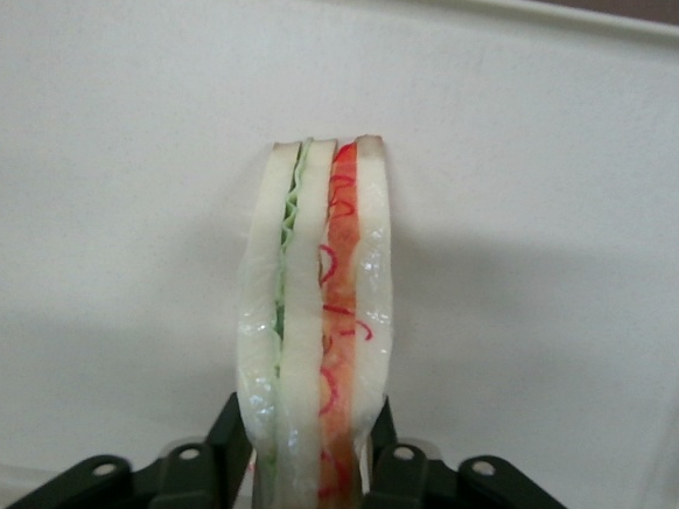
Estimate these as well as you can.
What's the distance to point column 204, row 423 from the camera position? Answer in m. 0.225 meters or so.
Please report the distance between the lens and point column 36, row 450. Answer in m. Roughly 0.230 meters.
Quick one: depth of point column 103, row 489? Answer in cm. Maybe 10.0 centimeters.
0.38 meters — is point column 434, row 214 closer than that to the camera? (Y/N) Y
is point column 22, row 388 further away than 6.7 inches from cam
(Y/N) Y
